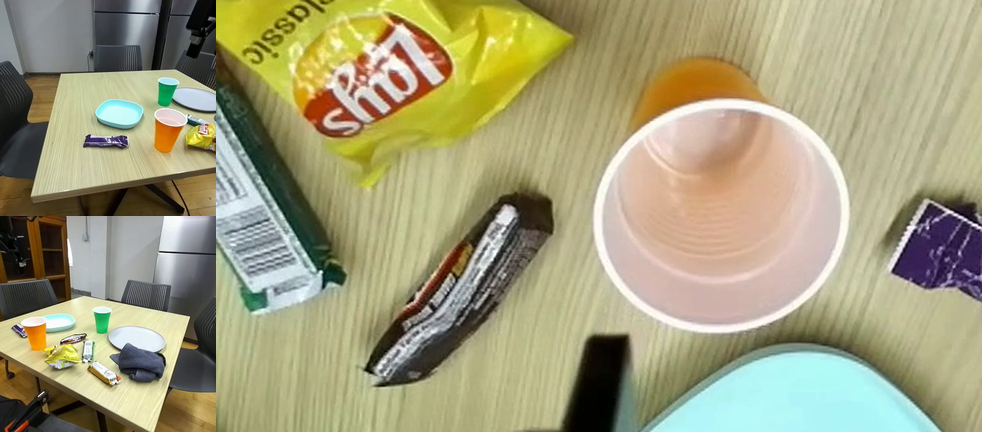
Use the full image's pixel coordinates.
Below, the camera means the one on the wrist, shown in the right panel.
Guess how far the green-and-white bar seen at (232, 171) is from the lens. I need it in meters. 0.45 meters
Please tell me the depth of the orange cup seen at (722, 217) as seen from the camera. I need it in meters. 0.42 meters
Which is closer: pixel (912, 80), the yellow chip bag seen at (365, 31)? the yellow chip bag seen at (365, 31)
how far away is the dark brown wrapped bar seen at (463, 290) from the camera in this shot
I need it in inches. 18 inches
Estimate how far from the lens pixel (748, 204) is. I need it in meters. 0.42 meters
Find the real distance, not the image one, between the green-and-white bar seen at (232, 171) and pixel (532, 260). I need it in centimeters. 14 centimeters
